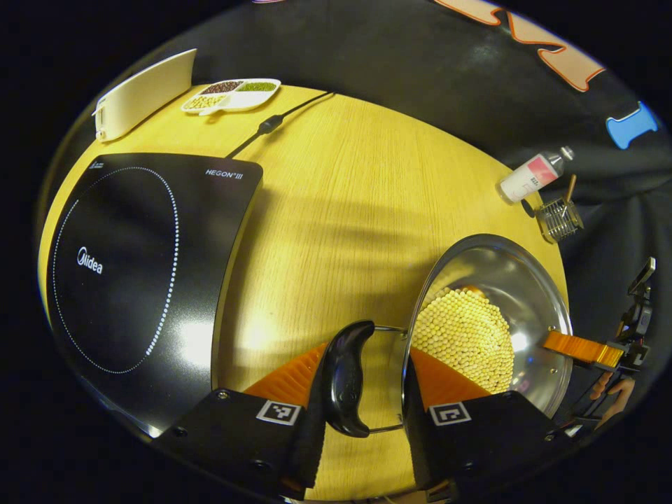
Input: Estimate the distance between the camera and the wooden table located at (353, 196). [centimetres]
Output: 24.2cm
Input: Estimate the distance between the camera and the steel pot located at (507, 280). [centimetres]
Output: 19.2cm
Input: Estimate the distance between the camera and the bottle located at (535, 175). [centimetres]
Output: 24.5cm
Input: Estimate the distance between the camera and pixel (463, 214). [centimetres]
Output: 28.1cm
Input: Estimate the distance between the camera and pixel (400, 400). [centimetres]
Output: 8.4cm
